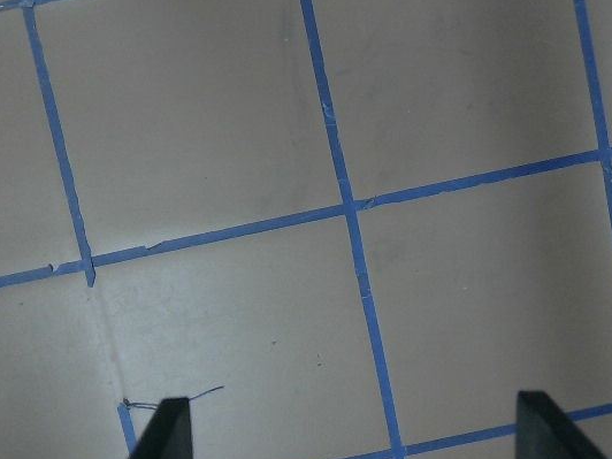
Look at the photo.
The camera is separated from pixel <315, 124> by 481 mm.
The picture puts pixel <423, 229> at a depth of 492 mm.
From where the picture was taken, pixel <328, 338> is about 505 mm away.
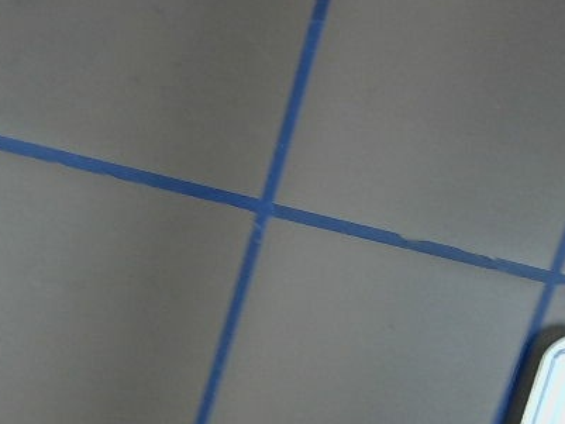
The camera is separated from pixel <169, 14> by 420 mm.
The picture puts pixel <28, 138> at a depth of 429 mm.
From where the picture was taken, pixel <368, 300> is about 481 mm away.
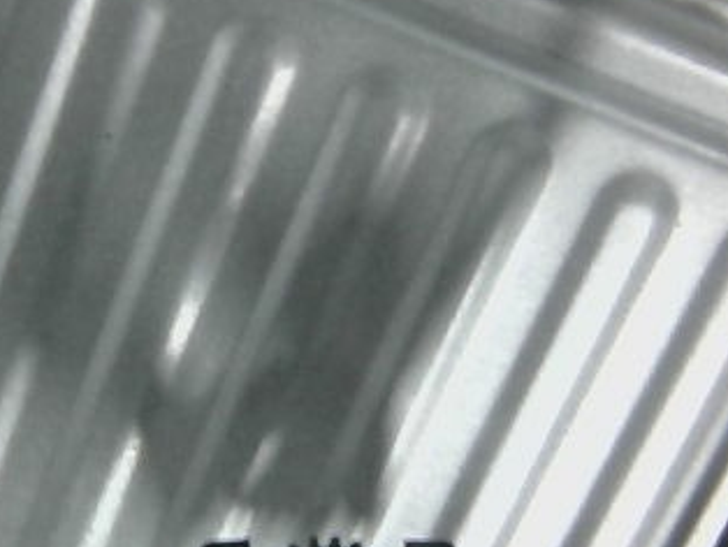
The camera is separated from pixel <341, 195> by 161 mm.
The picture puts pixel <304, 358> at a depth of 167 mm.
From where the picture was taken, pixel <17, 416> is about 165 mm away.
